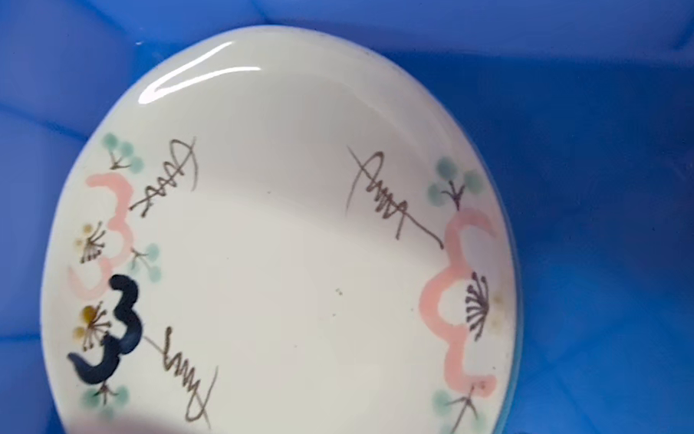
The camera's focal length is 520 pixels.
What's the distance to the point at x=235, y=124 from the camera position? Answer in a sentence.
The distance from the camera to the point at x=235, y=124 is 8.5 inches.
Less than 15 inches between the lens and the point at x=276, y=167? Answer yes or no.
Yes
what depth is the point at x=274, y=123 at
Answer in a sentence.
From the lens, the point at x=274, y=123 is about 8.3 inches away.
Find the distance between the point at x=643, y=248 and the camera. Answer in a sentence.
The point at x=643, y=248 is at a depth of 8.0 inches.
